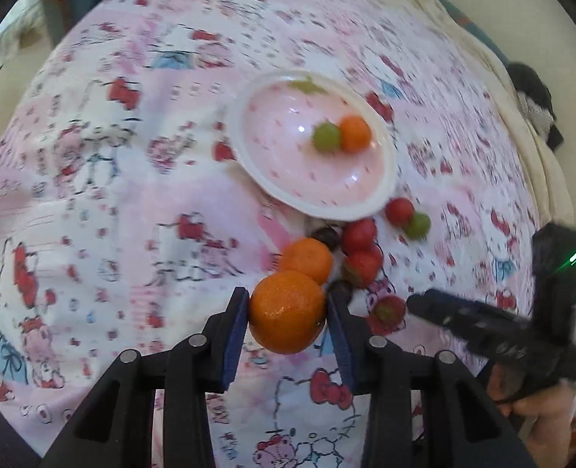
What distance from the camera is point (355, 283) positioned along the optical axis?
0.20 meters

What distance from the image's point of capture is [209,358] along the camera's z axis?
0.07 m

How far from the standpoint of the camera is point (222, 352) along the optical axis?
73 mm

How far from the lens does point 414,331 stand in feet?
0.69

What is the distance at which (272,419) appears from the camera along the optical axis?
0.468 ft

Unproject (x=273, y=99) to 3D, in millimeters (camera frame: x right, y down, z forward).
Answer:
(-16, -156, 244)

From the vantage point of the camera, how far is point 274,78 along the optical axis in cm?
23.6

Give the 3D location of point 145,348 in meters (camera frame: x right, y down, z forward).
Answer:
(-0.112, 0.090, 0.148)

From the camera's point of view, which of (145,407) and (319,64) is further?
(319,64)

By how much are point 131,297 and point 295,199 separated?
0.16m

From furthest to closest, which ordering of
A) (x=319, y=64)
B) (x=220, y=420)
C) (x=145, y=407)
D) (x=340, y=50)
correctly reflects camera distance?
1. (x=340, y=50)
2. (x=319, y=64)
3. (x=220, y=420)
4. (x=145, y=407)

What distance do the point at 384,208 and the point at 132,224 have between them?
25.0 cm

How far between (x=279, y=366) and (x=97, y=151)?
252 mm

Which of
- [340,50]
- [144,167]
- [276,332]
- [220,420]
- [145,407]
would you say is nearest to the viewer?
[145,407]

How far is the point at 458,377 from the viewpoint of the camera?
0.166 feet

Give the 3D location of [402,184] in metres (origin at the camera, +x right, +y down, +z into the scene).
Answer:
(0.141, -0.061, 0.265)

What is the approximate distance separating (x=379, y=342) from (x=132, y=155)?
241 mm

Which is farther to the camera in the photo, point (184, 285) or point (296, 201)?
point (296, 201)

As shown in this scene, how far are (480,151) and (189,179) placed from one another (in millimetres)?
517

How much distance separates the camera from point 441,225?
10.26 inches

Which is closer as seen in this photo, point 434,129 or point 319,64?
point 319,64

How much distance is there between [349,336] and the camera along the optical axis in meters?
0.08

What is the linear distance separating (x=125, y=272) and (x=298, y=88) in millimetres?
273
